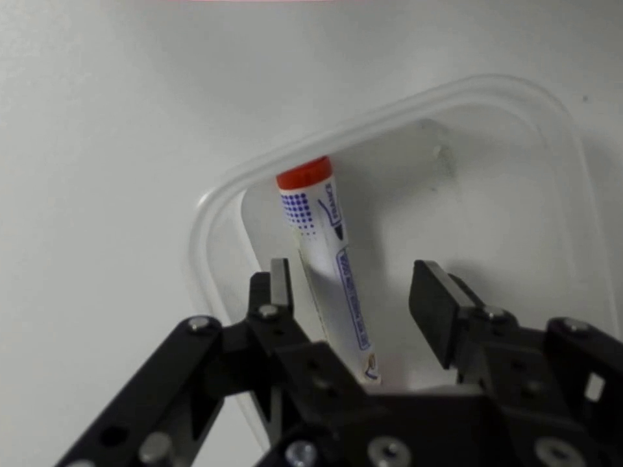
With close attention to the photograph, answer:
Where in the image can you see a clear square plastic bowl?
(408, 111)

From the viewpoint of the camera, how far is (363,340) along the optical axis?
188 millimetres

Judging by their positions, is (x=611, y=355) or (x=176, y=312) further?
(x=176, y=312)

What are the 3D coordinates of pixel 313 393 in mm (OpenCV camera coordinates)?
(0, 31, 91)

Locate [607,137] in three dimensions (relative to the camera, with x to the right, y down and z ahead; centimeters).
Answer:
(10.9, -3.6, 18.6)

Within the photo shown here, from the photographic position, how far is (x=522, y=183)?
18.8cm

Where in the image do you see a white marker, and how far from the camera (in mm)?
(329, 260), 173 mm

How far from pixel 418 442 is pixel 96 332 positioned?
150mm

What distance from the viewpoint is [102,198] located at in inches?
6.77

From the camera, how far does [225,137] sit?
0.17 metres

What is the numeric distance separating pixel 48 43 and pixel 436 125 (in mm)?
138

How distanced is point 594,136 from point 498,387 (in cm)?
12.8

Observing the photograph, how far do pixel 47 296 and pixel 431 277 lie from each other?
146 millimetres

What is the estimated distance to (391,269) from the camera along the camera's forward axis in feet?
0.63

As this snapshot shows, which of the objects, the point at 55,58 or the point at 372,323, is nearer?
the point at 55,58

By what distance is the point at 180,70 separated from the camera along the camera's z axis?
161 mm

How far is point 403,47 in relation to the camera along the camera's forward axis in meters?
0.17

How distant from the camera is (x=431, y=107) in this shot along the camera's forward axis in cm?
17.5

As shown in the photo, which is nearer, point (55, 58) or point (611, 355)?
point (611, 355)
